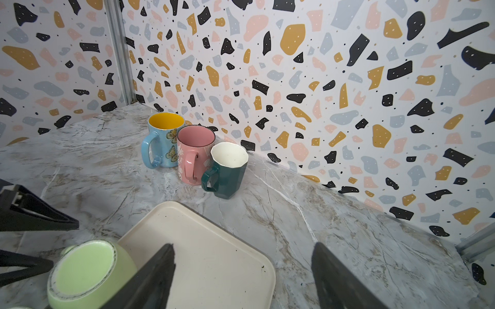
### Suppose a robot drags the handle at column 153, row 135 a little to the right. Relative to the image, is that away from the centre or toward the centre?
toward the centre

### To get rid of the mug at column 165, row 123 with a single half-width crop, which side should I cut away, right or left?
left

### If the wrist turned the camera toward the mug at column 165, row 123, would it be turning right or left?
left

